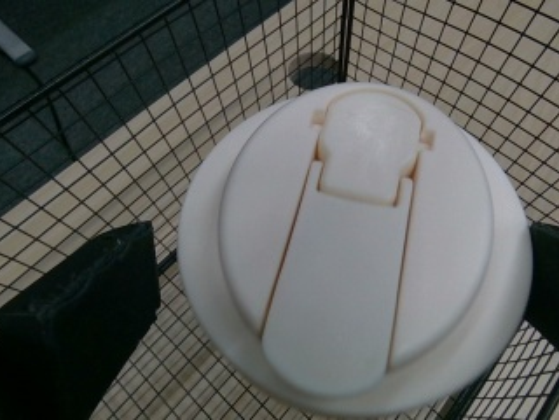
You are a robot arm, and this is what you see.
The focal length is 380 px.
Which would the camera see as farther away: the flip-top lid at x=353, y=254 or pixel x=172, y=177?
Pixel x=172, y=177.

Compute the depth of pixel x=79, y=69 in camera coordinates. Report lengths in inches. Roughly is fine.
6 in.

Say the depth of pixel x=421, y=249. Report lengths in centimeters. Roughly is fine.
7 cm.

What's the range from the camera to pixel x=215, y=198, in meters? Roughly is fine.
0.09 m.

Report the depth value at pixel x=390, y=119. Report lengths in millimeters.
84 mm.

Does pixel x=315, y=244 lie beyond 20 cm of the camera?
No.

